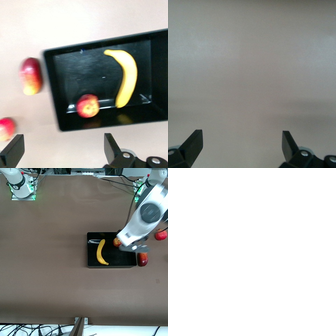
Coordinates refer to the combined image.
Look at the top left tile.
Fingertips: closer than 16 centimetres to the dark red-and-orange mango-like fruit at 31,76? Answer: no
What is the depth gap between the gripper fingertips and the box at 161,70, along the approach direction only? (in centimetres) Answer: about 22.4 centimetres
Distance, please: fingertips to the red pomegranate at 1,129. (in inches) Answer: about 15.5 inches
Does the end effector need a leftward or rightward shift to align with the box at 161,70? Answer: right
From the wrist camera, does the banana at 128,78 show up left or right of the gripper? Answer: right
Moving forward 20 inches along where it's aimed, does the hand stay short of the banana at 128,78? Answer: no
